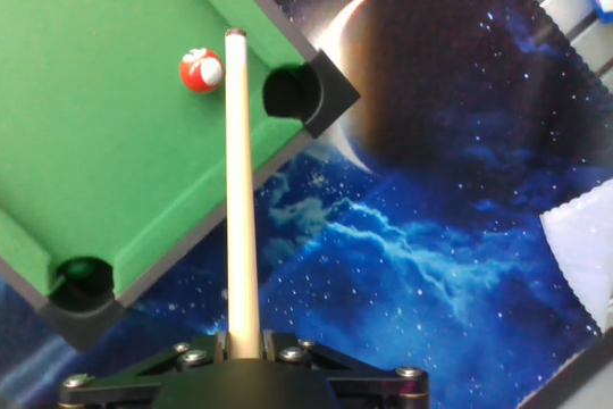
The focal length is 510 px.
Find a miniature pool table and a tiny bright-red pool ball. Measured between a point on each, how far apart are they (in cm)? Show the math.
Miniature pool table: pixel (57, 148), depth ~ 30.9 cm
Tiny bright-red pool ball: pixel (201, 69), depth ~ 29.1 cm
Gap in the image plane ~ 9.8 cm
Depth gap = 30.9 - 29.1 = 1.8 cm
Total distance = sqrt(gap in the image plane**2 + depth gap**2) = sqrt(9.8**2 + 1.8**2) = 10.0 cm
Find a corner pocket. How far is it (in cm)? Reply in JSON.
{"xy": [286, 92], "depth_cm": 33.1}
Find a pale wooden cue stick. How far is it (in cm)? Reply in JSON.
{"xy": [240, 194], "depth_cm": 18.1}
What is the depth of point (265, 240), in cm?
38.7
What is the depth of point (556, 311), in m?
0.422
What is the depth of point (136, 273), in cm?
31.0
